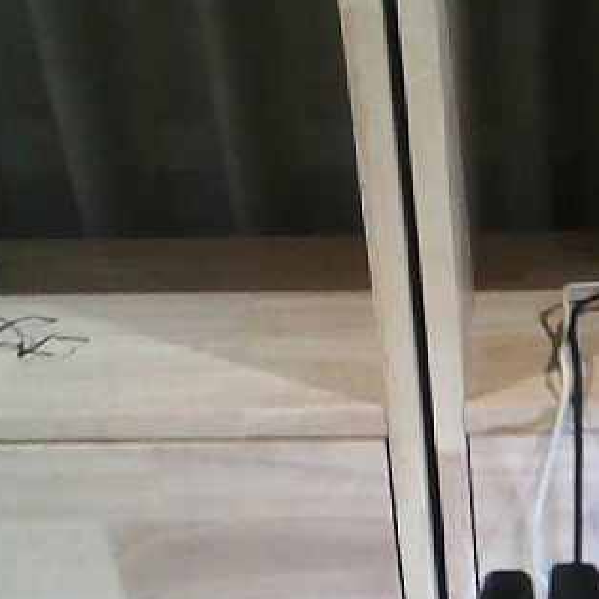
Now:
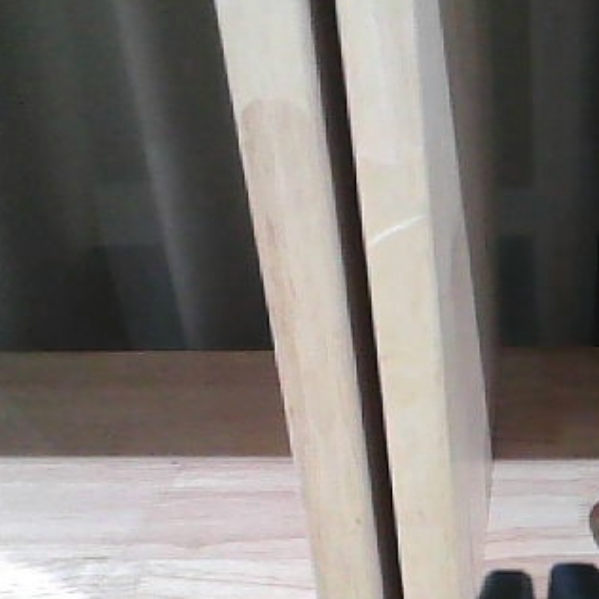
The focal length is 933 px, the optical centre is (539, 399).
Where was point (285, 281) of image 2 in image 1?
[363, 107]
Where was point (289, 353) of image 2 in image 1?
[363, 148]
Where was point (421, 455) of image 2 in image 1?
[435, 217]
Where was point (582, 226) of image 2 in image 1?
[540, 147]
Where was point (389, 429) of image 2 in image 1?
[417, 199]
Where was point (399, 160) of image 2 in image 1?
[424, 38]
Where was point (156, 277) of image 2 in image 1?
[212, 191]
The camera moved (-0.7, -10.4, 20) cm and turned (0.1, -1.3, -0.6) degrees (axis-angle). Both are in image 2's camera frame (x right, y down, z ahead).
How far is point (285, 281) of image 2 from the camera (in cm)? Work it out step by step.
In image 1: (363, 107)
Lens distortion: small
With the camera's turn undone = (363, 107) rotated by (-0.1, 1.3, 0.6) degrees = (388, 108)
Parallax in y = 108 - 281 = -173 px
Pixels from centre = 108 - 399 = -291 px
Depth = (focal length * move down - pixels from centre * move ahead) / parallax = (933 * (-10.4) - (-291) * 20) / (-173) = (-9703.2 - (-5820)) / (-173) = -3883.2 / (-173) = 22.4 cm
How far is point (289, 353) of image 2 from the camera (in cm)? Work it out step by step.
In image 1: (363, 148)
Lens distortion: small
With the camera's turn undone = (363, 148) rotated by (-0.1, 1.3, 0.6) degrees = (388, 149)
Parallax in y = 149 - 353 = -204 px
Pixels from centre = 149 - 399 = -250 px
Depth = (focal length * move down - pixels from centre * move ahead) / parallax = (933 * (-10.4) - (-250) * 20) / (-204) = (-9703.2 - (-5000)) / (-204) = -4703.2 / (-204) = 23.1 cm
